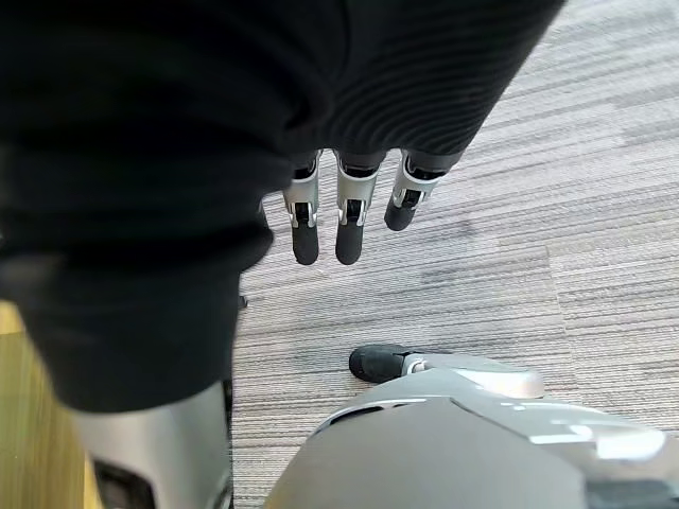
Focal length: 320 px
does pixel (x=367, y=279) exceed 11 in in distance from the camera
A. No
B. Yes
B.
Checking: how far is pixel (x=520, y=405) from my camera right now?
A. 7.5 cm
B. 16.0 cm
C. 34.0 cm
B.
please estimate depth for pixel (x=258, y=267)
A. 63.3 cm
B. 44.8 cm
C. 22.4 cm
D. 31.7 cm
A.
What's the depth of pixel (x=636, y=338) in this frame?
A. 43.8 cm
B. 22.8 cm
A.
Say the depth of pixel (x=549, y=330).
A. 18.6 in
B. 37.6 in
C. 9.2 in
A.
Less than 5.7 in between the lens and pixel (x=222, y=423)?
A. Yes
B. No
A.
